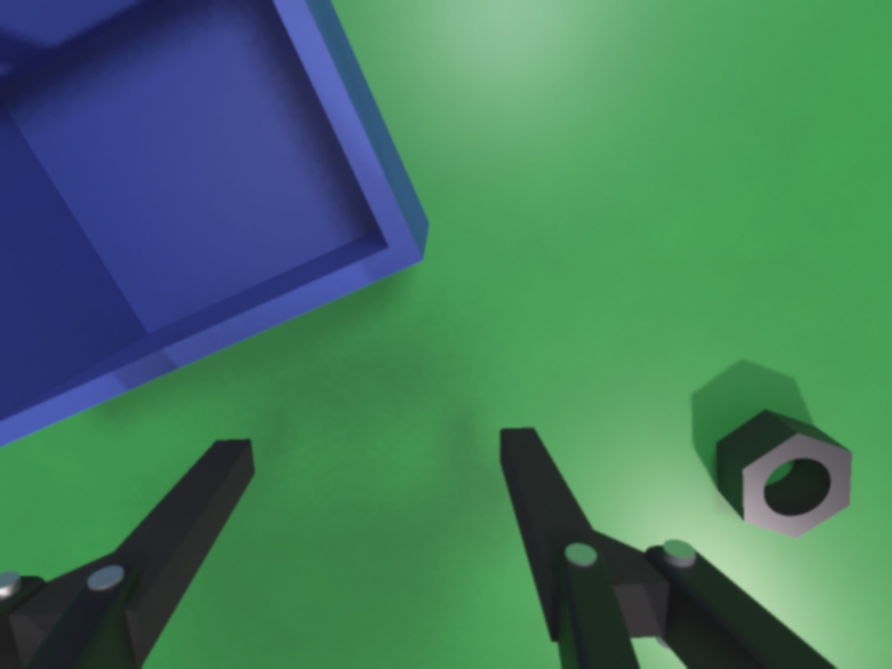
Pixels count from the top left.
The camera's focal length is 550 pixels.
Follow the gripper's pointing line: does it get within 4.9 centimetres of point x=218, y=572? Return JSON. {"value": false}
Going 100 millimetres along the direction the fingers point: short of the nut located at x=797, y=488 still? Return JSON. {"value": false}
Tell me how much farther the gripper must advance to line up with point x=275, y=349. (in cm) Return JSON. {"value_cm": 7.4}
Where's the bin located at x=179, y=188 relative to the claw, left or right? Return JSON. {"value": "left"}
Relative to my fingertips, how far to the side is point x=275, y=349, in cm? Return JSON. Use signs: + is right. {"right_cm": -4.3}
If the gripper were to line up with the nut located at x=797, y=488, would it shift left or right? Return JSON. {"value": "right"}
